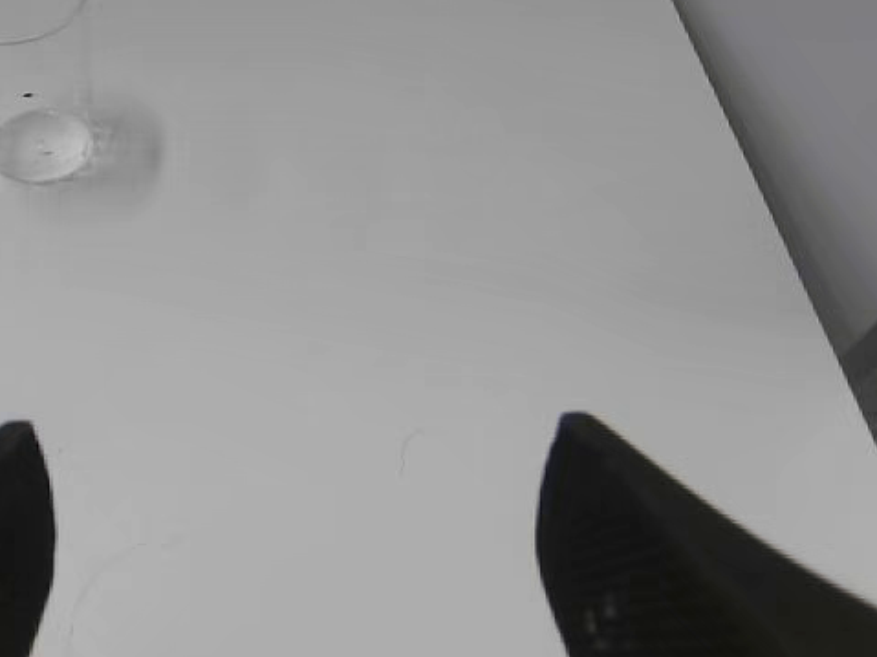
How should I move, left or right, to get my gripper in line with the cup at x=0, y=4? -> left
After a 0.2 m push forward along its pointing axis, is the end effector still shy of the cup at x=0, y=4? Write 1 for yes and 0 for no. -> 1
